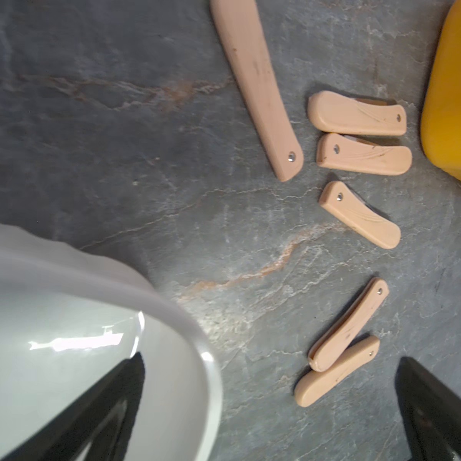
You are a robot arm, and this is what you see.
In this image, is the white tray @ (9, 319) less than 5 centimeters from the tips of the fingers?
No
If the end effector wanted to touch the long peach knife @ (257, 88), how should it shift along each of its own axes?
Left 0.2 centimeters; up 8.8 centimeters; forward 9.3 centimeters
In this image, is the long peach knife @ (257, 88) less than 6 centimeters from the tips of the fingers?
No
